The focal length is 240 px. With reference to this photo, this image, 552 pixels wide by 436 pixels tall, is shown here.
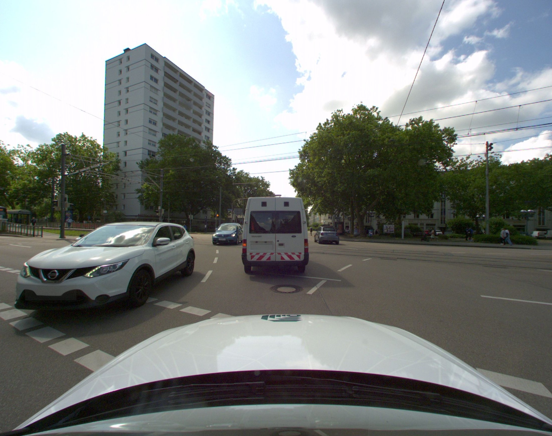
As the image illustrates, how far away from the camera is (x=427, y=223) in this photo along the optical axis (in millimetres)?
74806

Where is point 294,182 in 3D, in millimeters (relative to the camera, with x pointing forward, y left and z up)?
(34581, -2596, 4895)

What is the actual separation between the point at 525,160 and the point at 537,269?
57334mm

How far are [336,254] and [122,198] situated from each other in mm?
67082

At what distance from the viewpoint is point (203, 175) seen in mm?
49704

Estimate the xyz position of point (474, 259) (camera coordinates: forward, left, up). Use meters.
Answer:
(11.12, -9.18, -1.90)

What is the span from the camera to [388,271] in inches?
308

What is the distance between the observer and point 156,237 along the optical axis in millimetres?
6324

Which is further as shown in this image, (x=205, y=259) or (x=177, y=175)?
(x=177, y=175)

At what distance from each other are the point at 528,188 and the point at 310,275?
62939 millimetres

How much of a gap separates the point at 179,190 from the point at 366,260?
45164 mm

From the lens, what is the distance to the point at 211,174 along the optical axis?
50.6 meters

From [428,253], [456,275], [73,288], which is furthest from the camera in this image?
[428,253]

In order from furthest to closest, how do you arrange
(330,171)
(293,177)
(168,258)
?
(293,177), (330,171), (168,258)

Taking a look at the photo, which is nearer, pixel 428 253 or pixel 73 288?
pixel 73 288

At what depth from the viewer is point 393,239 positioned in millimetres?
30493

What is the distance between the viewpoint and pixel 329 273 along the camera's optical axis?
24.4ft

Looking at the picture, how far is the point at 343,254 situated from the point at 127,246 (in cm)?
956

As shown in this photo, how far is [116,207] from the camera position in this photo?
63.6 meters

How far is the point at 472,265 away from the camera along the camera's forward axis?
9.11 m

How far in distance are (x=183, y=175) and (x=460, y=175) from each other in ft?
199

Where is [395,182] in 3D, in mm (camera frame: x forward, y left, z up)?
(35189, -17249, 5130)

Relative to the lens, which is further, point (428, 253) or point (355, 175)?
point (355, 175)
